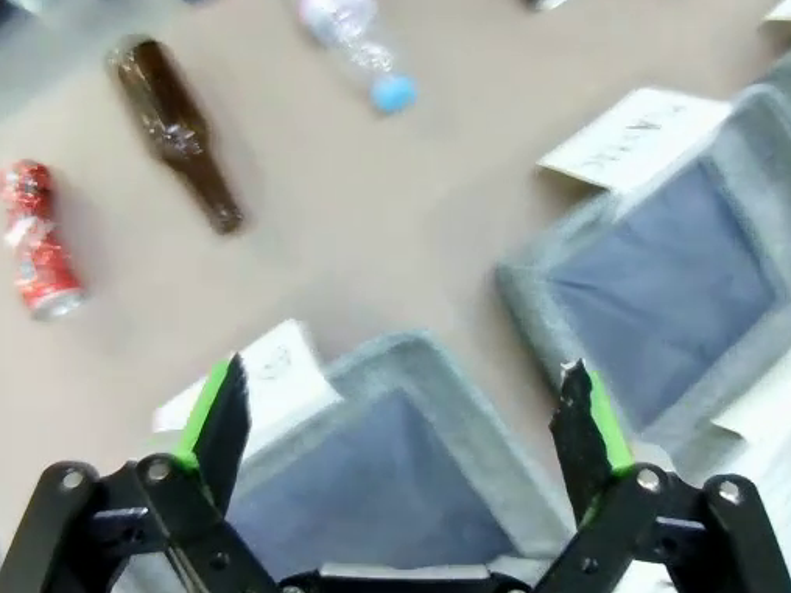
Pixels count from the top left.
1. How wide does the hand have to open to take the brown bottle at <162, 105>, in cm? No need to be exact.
5 cm.
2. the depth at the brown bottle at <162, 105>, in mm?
428 mm.
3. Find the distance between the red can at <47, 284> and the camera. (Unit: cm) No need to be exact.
40 cm.
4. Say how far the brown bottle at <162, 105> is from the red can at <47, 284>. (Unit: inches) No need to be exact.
7 in.
